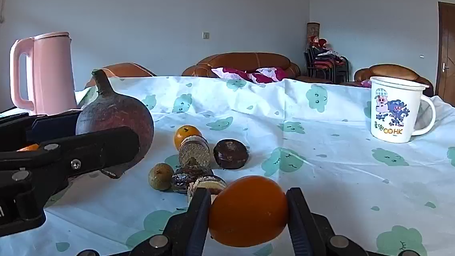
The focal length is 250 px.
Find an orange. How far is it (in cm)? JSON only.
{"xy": [248, 214], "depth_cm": 10.3}
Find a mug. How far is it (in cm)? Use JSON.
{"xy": [395, 98], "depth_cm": 32.3}
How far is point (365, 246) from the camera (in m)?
0.15
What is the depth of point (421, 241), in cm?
13.9
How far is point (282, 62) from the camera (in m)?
3.74
